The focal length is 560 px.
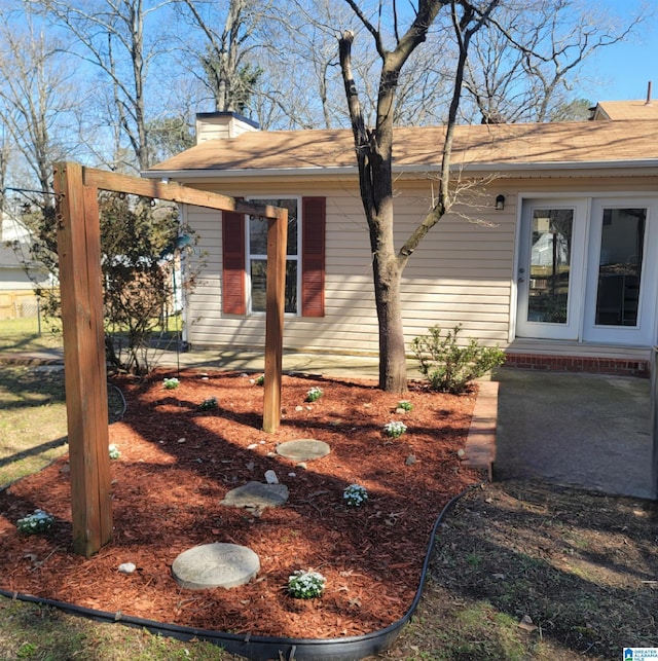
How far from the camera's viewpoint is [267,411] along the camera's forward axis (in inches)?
183

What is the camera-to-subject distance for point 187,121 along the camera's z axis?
23.3 meters

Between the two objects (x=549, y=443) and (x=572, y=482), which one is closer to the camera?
(x=572, y=482)

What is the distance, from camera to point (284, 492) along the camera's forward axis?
3.51 meters

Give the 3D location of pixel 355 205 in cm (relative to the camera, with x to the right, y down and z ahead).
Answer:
(37, -177, 788)

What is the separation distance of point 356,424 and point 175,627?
2800 millimetres

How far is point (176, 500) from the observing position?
134 inches

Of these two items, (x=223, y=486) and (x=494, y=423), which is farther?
(x=494, y=423)

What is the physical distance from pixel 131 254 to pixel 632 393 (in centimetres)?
570

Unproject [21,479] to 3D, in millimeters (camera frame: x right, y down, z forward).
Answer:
(-2052, 994, 3725)

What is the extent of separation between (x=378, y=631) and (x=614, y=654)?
2.99ft

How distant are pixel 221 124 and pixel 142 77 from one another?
43.3ft

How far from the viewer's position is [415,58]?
1262cm

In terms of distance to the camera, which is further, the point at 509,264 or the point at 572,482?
the point at 509,264

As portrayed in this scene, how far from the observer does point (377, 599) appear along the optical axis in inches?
95.7

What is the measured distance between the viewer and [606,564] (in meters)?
2.81

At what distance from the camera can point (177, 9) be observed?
2053 centimetres

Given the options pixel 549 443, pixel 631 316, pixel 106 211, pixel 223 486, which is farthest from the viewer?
pixel 631 316

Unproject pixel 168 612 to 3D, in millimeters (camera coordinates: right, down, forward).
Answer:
(-669, 1171, 2322)

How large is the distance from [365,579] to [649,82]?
44.9ft

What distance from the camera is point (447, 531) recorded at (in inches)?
121

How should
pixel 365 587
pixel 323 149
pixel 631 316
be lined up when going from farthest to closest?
1. pixel 323 149
2. pixel 631 316
3. pixel 365 587

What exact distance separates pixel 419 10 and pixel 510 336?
413 centimetres
